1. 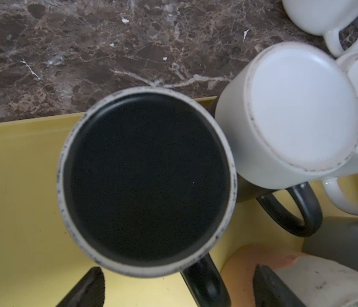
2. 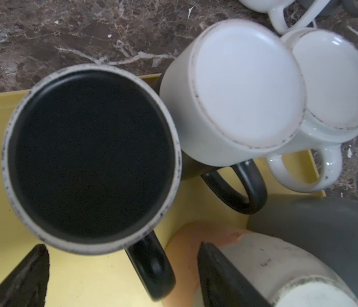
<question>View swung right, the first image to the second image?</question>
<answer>yes</answer>
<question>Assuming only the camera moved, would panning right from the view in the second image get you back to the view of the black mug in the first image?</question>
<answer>no</answer>
